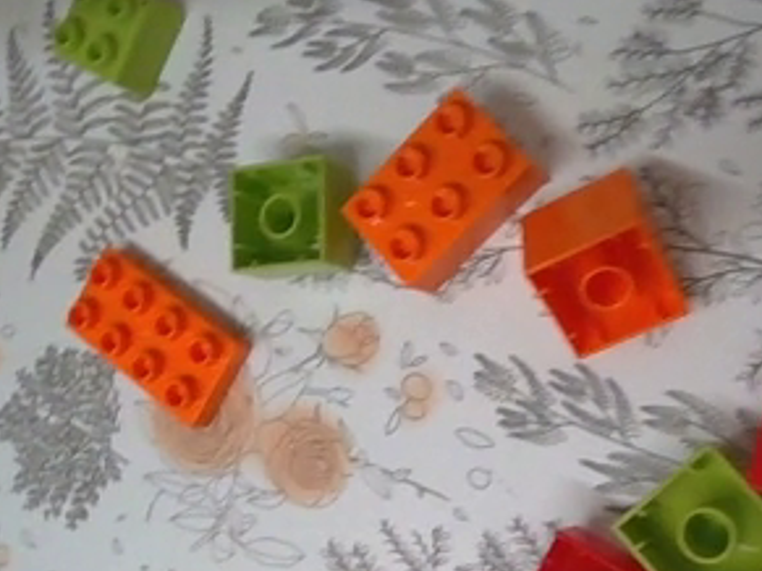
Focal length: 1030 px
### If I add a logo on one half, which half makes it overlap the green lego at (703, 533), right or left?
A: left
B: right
B

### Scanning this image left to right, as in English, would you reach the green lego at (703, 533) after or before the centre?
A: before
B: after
B

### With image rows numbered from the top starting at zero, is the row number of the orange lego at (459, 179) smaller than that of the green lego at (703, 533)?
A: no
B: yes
B

